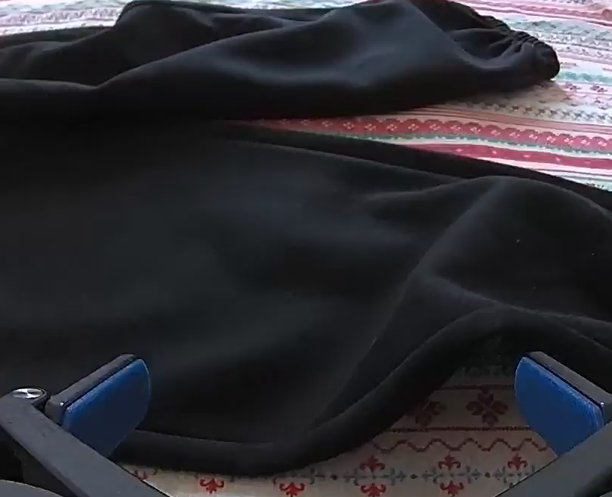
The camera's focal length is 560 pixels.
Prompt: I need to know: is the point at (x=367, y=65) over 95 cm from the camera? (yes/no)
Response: no

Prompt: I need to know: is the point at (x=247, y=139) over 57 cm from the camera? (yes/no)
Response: no

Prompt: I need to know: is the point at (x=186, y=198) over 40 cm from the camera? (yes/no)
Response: no

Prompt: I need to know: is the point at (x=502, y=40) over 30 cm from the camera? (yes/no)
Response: yes

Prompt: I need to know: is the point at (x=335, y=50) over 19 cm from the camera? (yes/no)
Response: yes

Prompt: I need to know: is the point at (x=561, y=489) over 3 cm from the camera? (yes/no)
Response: yes

